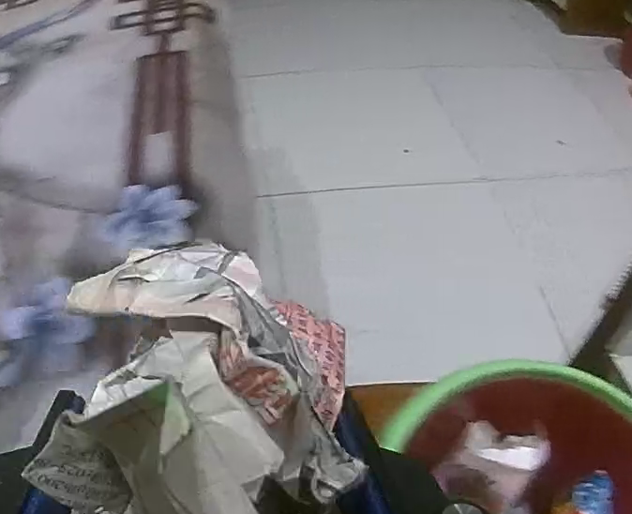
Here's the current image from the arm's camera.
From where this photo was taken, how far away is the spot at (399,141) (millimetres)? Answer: 1619 millimetres
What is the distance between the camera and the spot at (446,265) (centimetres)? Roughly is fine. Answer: 131 centimetres
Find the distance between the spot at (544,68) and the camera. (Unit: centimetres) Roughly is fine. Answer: 196 centimetres
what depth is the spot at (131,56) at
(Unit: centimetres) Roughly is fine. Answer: 48 centimetres
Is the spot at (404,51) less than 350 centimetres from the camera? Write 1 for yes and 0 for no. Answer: 1
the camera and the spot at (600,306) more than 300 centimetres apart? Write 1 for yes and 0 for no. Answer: 0
